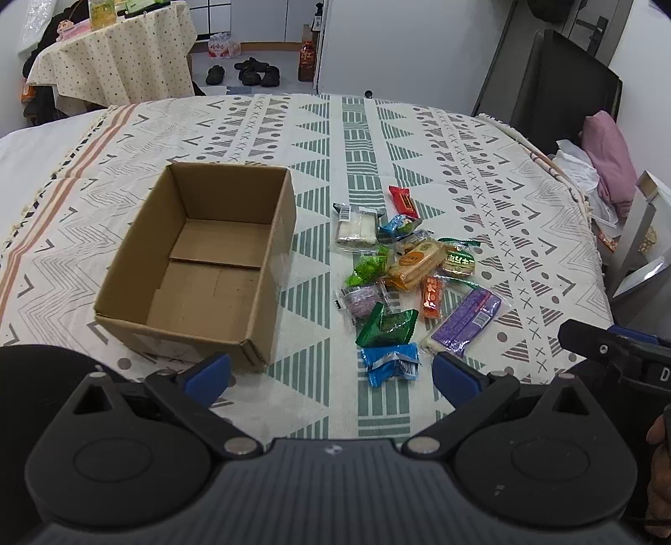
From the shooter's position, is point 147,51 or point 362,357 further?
point 147,51

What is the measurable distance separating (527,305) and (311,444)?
410 mm

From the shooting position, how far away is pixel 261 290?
23.9 cm

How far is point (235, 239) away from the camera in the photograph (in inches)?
14.33

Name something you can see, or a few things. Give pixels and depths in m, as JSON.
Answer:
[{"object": "red packet", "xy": [403, 201], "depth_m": 0.431}, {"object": "dark green packet", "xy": [387, 327], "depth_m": 0.301}, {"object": "patterned cloth", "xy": [482, 176], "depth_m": 0.527}, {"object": "blue packet", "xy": [389, 362], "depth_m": 0.288}, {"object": "purple bar", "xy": [466, 320], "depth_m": 0.322}, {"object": "orange biscuit pack", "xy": [414, 261], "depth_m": 0.347}]

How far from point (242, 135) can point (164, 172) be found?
0.918ft

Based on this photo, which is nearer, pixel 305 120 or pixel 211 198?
pixel 211 198

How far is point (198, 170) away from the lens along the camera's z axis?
31.1cm

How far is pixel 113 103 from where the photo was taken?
0.624 m

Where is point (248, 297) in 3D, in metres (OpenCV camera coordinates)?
(-0.090, 0.020, 0.328)

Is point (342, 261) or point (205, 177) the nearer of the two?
point (205, 177)

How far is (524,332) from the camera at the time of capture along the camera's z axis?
34.4 centimetres

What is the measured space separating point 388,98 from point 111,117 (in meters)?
1.414

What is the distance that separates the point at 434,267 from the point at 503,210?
238 mm

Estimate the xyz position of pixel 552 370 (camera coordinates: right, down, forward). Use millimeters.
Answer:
(283, 117, 318)

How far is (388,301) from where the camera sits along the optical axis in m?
0.350

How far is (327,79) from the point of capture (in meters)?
1.440

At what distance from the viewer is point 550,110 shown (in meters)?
0.587
